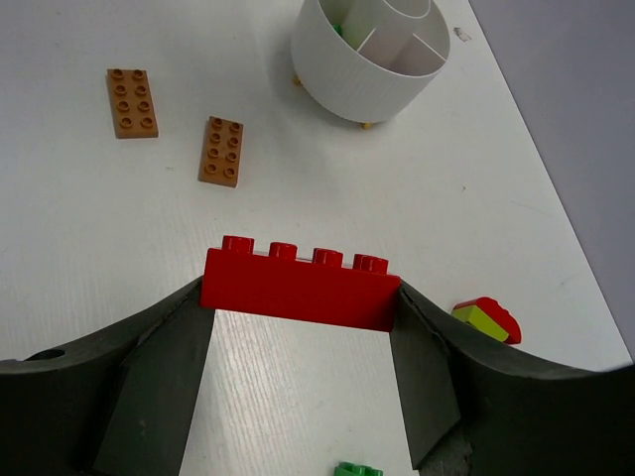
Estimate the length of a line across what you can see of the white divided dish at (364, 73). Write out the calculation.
Real size: about 14.9 cm
Edges: (293, 61), (444, 61)
Size in pixels = 444 - 293 = 151 px
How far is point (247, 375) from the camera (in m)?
0.304
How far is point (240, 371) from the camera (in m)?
0.302
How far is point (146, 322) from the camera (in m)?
0.097
